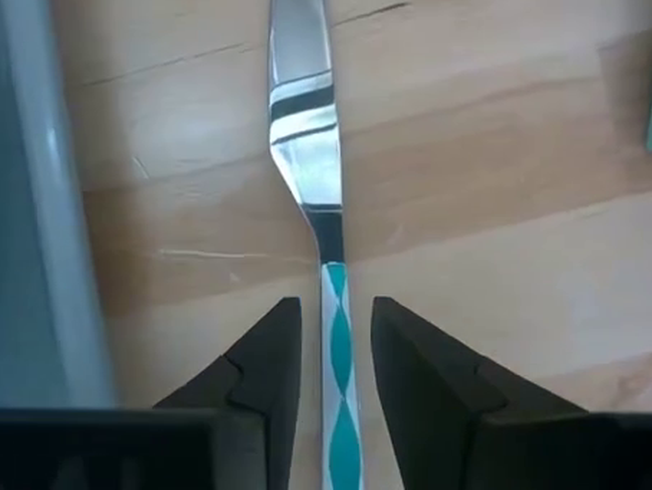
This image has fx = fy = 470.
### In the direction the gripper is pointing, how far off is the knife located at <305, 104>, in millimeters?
36 mm

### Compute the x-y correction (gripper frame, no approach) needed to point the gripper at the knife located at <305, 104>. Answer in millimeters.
left 7 mm, up 44 mm

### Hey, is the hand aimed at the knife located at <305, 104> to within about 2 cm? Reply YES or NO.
NO

